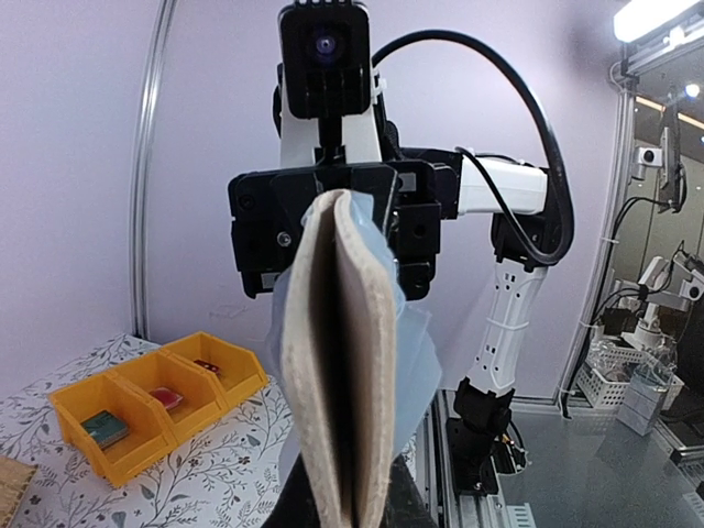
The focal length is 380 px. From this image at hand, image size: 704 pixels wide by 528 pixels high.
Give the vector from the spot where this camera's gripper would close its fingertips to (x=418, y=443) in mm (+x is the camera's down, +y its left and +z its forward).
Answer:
(267, -120, 491)

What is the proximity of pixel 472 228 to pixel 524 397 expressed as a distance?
15.94 inches

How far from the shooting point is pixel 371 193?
141mm

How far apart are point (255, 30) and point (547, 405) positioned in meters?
1.034

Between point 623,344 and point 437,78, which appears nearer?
point 437,78

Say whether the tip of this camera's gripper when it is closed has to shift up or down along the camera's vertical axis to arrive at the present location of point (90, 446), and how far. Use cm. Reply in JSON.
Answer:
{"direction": "down", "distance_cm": 18.2}

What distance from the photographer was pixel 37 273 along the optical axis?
0.526 m

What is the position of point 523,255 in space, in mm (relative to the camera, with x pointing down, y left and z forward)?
(-4, -225, 449)

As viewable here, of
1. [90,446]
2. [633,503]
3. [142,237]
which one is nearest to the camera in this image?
[90,446]

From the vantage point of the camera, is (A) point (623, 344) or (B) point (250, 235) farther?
(A) point (623, 344)

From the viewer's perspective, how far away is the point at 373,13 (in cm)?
63.9

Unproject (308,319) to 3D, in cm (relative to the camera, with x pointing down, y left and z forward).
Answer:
(1.0, 0.7, 6.0)

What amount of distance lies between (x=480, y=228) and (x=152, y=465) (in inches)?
27.15

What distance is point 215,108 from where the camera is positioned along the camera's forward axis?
72.4 centimetres

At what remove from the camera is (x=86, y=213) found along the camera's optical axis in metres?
0.637

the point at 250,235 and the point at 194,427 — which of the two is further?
the point at 194,427

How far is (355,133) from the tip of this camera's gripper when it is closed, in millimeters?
137

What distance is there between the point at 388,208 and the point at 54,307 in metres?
0.744

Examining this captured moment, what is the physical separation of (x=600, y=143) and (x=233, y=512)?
88.5cm

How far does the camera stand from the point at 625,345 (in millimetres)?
1068

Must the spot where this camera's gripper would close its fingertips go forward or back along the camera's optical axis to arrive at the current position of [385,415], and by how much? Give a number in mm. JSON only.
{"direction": "back", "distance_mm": 36}

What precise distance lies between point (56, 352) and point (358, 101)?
77.8 cm

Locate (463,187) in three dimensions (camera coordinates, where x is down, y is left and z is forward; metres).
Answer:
(-0.062, -0.101, 0.315)

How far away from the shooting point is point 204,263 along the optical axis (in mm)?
797

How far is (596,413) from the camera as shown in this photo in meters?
0.676

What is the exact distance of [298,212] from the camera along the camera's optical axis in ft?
0.466

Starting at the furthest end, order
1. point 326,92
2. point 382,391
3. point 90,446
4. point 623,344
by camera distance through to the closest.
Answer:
point 623,344
point 90,446
point 326,92
point 382,391
